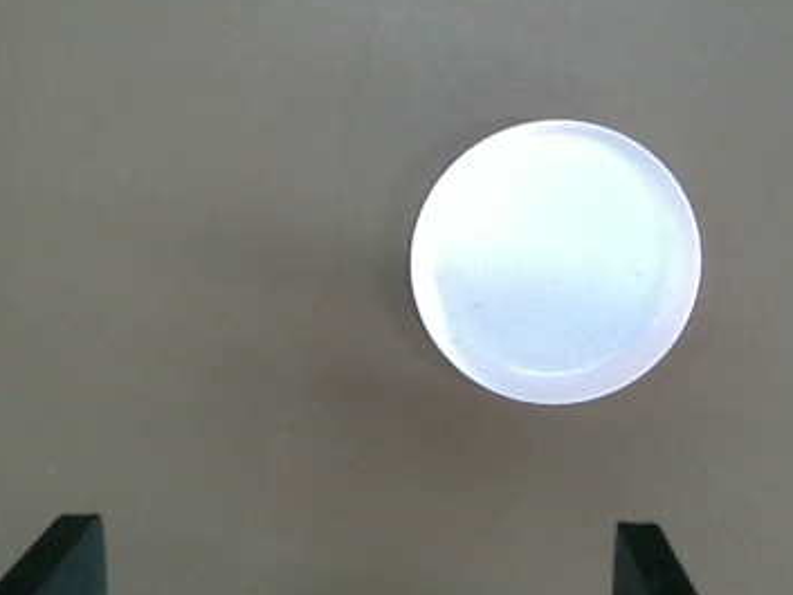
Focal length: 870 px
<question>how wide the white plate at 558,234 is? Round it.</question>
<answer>0.19 m.</answer>
